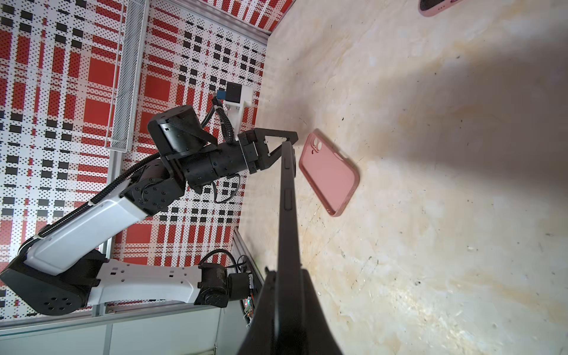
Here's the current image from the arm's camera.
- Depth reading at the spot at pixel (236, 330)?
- 0.637 metres
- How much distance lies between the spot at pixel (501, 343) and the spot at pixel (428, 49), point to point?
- 0.240 metres
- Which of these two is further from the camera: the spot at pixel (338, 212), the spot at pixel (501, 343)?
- the spot at pixel (338, 212)
